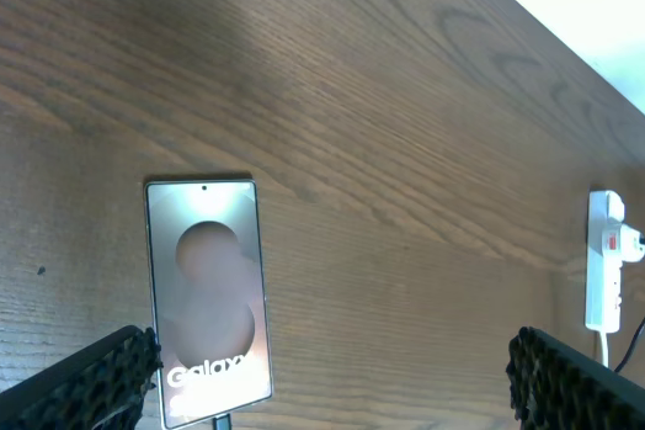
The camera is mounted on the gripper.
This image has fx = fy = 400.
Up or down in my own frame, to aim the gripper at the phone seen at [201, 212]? Down.
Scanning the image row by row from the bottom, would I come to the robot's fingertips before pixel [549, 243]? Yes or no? Yes.
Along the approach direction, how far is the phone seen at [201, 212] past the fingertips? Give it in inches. 7.0 in.
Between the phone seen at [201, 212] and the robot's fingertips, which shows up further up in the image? The phone seen at [201, 212].
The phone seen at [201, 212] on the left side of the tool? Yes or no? Yes.
